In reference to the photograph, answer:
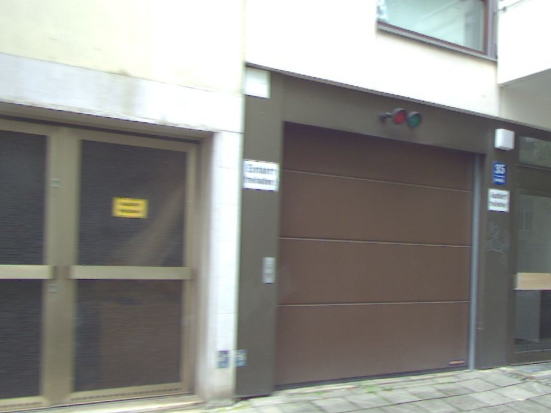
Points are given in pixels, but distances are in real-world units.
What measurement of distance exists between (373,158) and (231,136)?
1.74 meters

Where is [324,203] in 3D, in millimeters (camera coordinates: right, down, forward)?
(499, -23, 5767)

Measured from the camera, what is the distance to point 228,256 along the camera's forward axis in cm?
493

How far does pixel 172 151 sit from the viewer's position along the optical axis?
5273mm

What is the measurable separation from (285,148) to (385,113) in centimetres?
108

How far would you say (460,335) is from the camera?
644cm

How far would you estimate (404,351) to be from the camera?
6.08 m

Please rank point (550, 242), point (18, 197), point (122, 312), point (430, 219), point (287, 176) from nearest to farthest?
1. point (18, 197)
2. point (122, 312)
3. point (287, 176)
4. point (430, 219)
5. point (550, 242)

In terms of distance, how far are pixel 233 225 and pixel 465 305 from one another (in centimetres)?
313

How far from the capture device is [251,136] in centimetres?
509

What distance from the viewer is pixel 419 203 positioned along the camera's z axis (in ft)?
20.6

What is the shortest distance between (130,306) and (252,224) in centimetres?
122

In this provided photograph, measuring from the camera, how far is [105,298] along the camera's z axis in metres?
4.85

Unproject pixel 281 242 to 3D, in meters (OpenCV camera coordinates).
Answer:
(0.07, 0.33, 5.45)

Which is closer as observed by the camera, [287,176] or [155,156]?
[155,156]

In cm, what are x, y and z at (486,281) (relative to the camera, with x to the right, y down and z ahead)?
(244, 83, 638)

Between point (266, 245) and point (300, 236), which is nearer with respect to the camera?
point (266, 245)

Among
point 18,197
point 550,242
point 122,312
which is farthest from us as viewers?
point 550,242

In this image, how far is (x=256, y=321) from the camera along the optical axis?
5.03m

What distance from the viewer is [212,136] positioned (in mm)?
4942

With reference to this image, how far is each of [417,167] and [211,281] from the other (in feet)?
8.99

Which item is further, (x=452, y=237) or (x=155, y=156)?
(x=452, y=237)

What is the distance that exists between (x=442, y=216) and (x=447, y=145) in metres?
0.77
